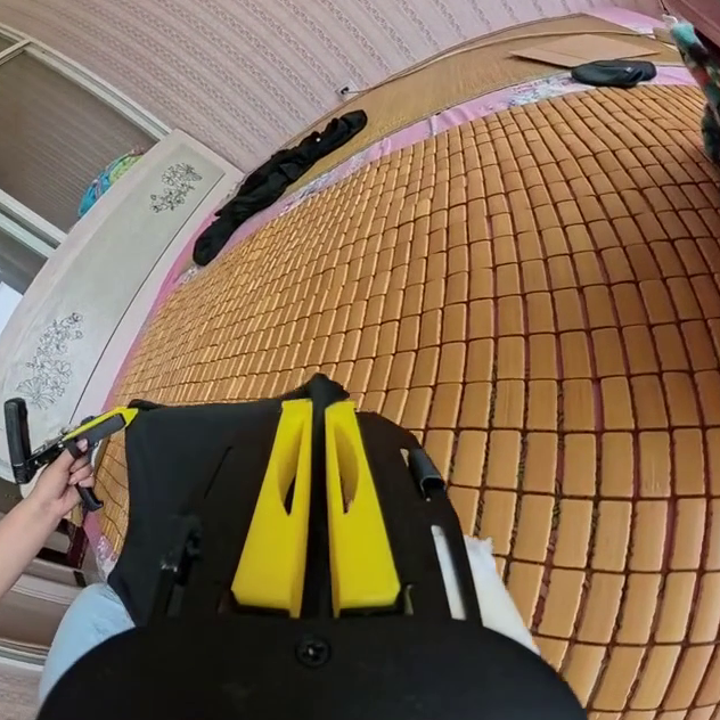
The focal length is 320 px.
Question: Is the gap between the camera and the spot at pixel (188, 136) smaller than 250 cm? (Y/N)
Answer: Y

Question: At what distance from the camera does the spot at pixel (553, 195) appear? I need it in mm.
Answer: 269 mm

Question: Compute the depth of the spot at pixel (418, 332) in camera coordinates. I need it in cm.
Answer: 28.0 cm

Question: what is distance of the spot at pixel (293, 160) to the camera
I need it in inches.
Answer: 33.1 in

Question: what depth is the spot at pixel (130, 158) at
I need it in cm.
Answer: 120.5 cm

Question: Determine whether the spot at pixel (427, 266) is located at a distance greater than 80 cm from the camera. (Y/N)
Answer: N

